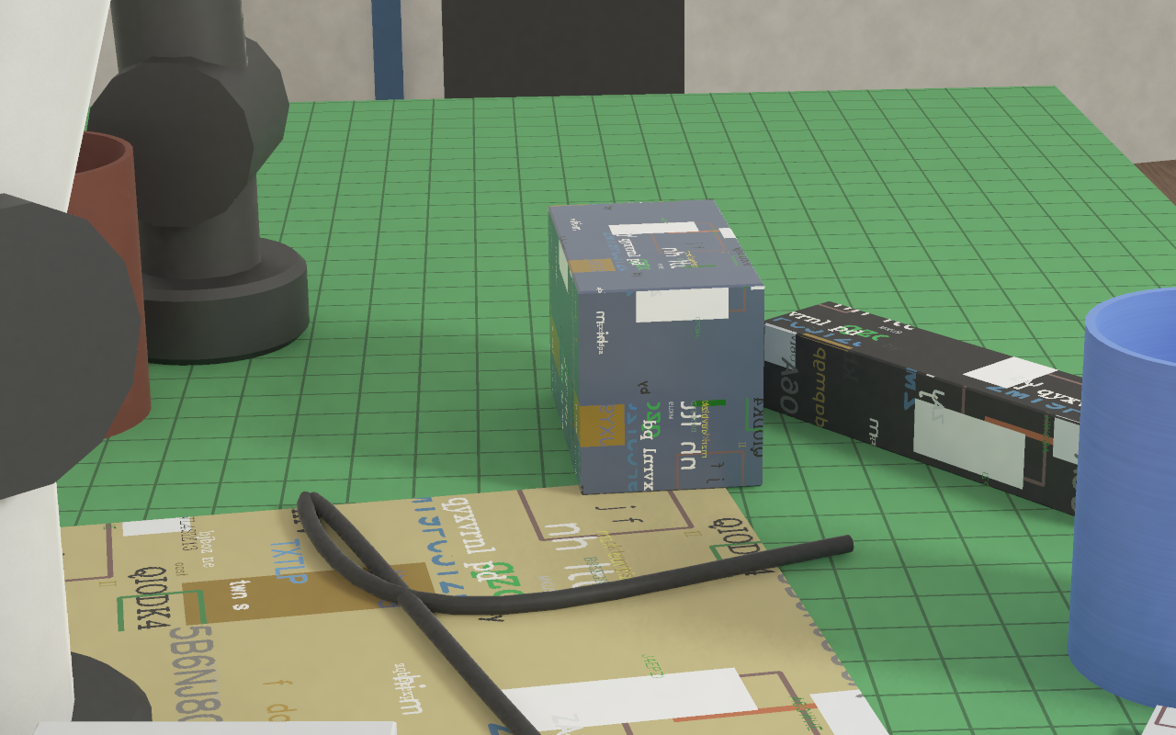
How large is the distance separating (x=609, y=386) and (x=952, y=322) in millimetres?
270

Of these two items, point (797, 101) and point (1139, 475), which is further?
point (797, 101)

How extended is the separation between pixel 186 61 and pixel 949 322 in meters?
0.37

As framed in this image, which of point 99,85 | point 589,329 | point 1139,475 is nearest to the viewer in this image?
point 1139,475

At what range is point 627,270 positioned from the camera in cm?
97.4

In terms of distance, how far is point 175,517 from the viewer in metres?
0.96

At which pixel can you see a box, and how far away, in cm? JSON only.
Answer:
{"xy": [655, 346], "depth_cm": 95.9}

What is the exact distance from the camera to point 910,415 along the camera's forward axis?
1005 mm

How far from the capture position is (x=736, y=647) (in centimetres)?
84.6

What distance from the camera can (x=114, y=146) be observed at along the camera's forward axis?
3.485 feet

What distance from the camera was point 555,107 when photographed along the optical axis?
1.60 meters

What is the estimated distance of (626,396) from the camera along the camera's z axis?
3.162ft

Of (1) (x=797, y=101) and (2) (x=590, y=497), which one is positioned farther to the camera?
(1) (x=797, y=101)

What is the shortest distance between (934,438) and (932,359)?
3.4cm

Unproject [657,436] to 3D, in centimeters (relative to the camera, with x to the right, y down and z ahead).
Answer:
(2.6, 2.6, 97.0)

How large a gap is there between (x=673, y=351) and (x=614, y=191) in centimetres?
45.4

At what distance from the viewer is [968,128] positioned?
1.53 meters

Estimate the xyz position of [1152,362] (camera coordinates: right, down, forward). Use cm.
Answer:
(17.1, -0.2, 77.1)
